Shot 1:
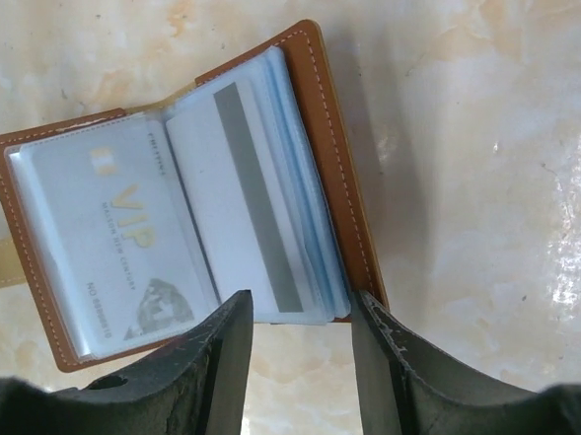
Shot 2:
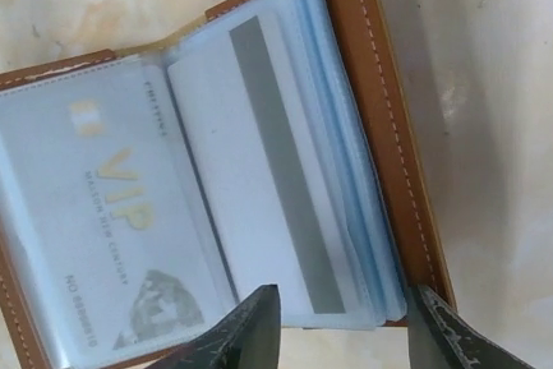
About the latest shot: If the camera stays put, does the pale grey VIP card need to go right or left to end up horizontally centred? Right.
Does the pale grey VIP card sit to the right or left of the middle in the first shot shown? Left.
